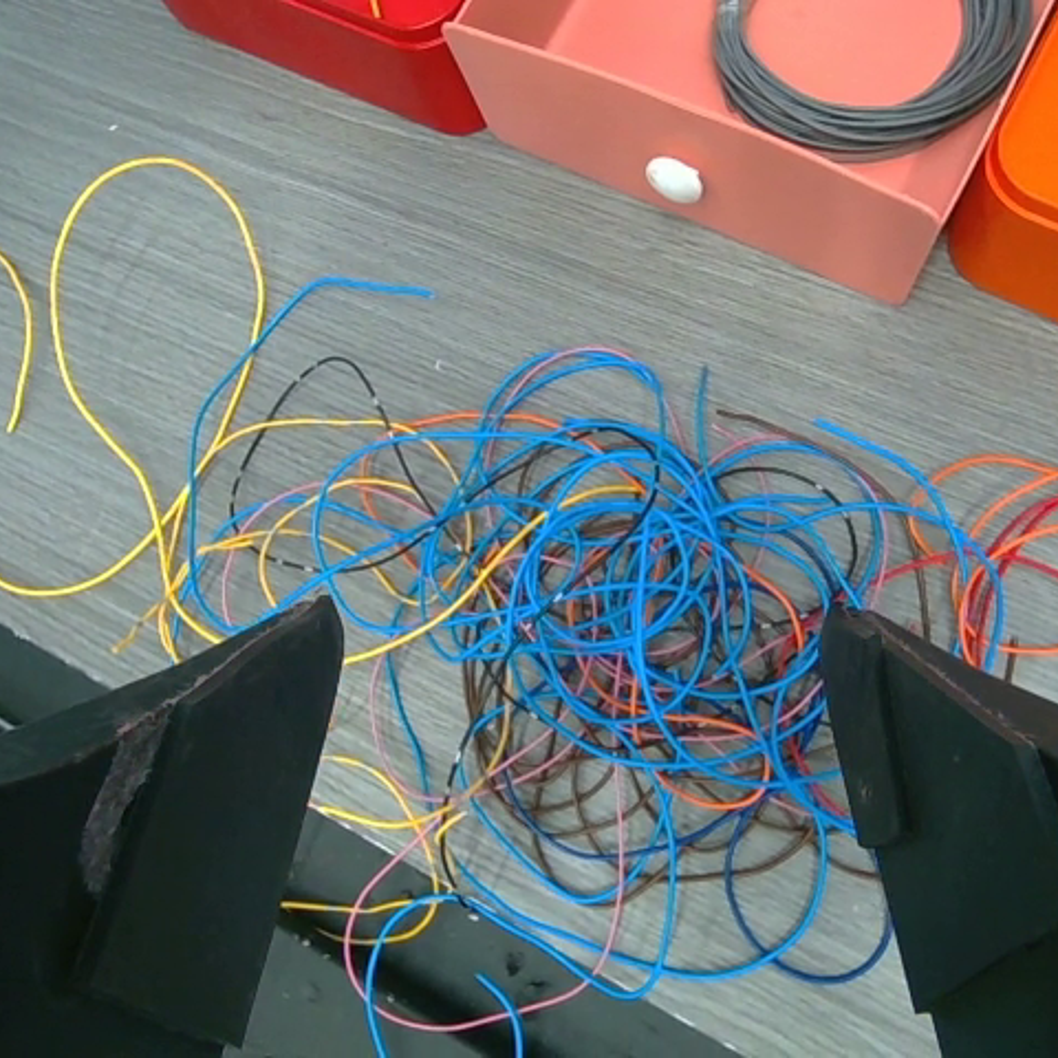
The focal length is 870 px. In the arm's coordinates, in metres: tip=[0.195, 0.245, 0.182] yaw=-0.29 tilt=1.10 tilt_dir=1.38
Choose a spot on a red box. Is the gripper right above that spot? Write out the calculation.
Red box: at (389, 56)
Spot straight below the gripper: (668, 676)
Gap right in the picture ≈ -0.099 m
Gap up in the picture ≈ 0.229 m
Picture right, in the arm's axes = (cos(yaw), sin(yaw)) = (cos(-0.29), sin(-0.29)) = (0.958, -0.286)
Picture up, in the arm's axes = (-sin(yaw), cos(yaw)) = (0.286, 0.958)
Move = gap right × picture right + gap up × picture up = -0.099 × (0.958, -0.286) + 0.229 × (0.286, 0.958) = (-0.029, 0.248) m
Goal = tip + move = (0.195, 0.245) + (-0.029, 0.248) = (0.166, 0.493) m
Length of the move = √((-0.029)² + 0.248²) = 0.250 m
Lined up (within 0.02 m)? 0.250 ≥ 0.02, so no
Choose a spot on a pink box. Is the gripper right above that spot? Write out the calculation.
Pink box: at (600, 87)
Spot straight below the gripper: (668, 676)
Gap right in the picture ≈ -0.014 m
Gap up in the picture ≈ 0.190 m
Picture right, in the arm's axes = (cos(yaw), sin(yaw)) = (cos(-0.29), sin(-0.29)) = (0.958, -0.286)
Picture up, in the arm's axes = (-sin(yaw), cos(yaw)) = (0.286, 0.958)
Move = gap right × picture right + gap up × picture up = -0.014 × (0.958, -0.286) + 0.190 × (0.286, 0.958) = (0.041, 0.186) m
Goal = tip + move = (0.195, 0.245) + (0.041, 0.186) = (0.236, 0.431) m
Length of the move = √(0.041² + 0.186²) = 0.190 m
Lined up (within 0.02 m)? 0.190 ≥ 0.02, so no
